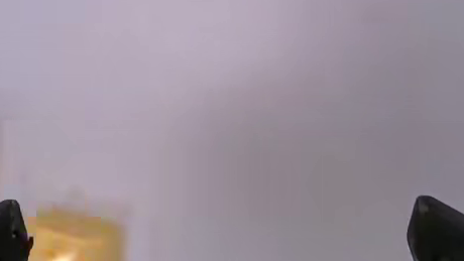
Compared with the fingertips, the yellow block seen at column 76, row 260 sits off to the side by 7 centimetres left.
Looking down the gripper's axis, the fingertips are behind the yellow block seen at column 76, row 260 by 7 centimetres.
